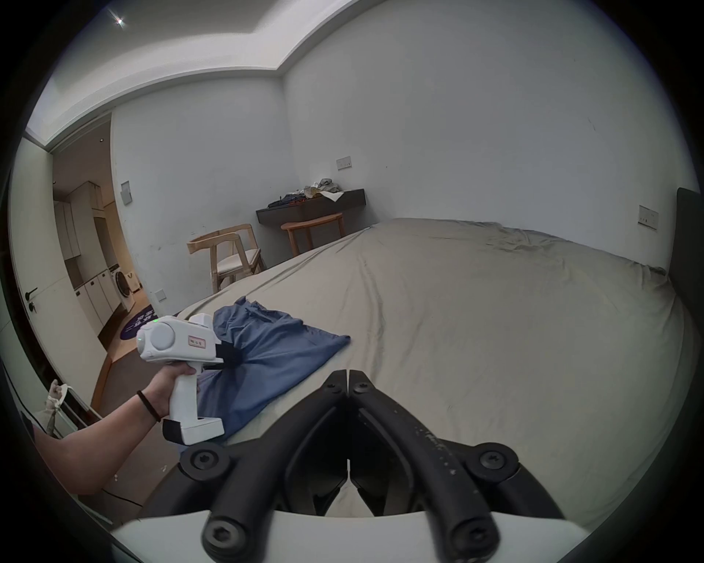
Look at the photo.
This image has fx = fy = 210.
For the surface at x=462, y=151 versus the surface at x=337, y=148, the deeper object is the surface at x=337, y=148.
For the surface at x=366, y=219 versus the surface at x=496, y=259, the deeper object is the surface at x=366, y=219.
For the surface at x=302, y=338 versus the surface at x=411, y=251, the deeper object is the surface at x=411, y=251.
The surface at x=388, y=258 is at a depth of 80 cm.
